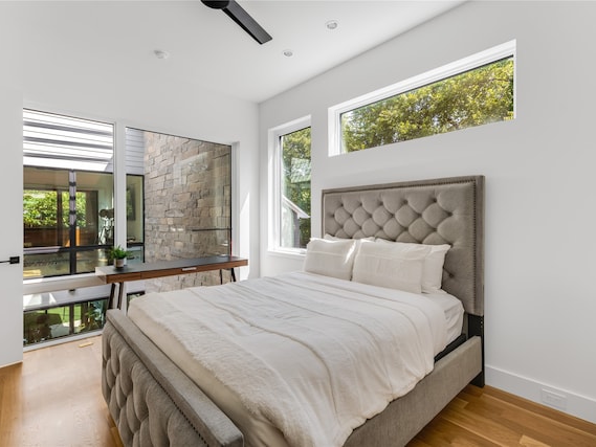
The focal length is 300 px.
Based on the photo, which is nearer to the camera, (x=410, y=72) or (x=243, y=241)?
(x=410, y=72)

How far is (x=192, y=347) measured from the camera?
51.3 inches

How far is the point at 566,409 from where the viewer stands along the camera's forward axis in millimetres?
1884

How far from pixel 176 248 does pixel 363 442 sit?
3.12m

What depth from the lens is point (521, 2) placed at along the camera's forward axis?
2.06 m

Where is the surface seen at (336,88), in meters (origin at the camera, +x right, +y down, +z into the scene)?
(0.41, -1.46, 3.27)

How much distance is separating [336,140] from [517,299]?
224cm

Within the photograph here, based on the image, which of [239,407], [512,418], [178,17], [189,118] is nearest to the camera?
[239,407]

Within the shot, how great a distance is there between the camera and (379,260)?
7.83 ft

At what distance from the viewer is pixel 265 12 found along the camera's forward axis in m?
2.34

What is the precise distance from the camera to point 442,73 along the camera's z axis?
257 cm

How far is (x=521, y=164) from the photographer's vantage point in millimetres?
2072

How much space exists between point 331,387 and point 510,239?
1738 millimetres

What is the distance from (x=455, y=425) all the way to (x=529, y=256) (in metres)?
1.18

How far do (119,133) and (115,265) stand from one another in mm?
1400

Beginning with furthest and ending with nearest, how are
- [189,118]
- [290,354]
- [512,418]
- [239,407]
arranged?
[189,118], [512,418], [290,354], [239,407]

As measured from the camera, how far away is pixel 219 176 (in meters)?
4.12

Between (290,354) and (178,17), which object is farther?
(178,17)

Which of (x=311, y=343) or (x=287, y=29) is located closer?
(x=311, y=343)

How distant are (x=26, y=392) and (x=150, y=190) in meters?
2.10

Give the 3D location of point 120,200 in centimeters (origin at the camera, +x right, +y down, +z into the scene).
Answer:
(-189, -25, 318)

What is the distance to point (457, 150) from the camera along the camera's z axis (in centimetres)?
237

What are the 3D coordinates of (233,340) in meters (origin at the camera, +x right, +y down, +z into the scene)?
(-0.29, 0.52, 1.32)
